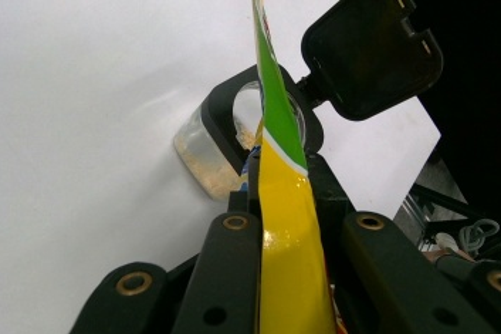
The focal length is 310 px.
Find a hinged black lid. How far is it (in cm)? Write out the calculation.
Location: (375, 61)
Edge pixels: (303, 83), (412, 31)
Size in pixels = sqrt((412 - 303)^2 + (83 - 31)^2) = 121 px
Actual size: about 7.5 cm
Depth = focal length * actual size / size in pixels = 310 * 7.5 / 121 = 19.2 cm
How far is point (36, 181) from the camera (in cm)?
20.1
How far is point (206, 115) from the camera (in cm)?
18.7
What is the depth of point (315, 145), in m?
0.218
